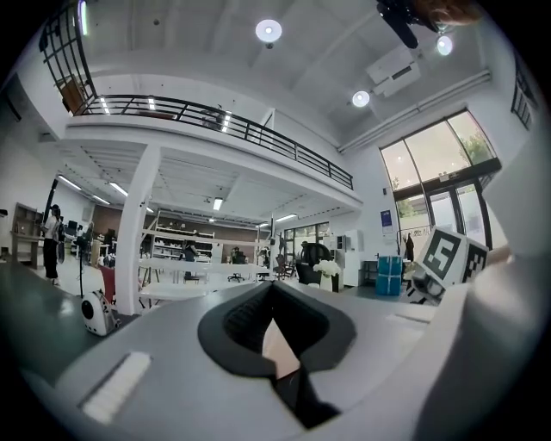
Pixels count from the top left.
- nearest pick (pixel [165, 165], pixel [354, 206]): Pixel [165, 165]
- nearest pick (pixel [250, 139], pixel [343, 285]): Pixel [250, 139]
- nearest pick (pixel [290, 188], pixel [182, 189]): Pixel [290, 188]
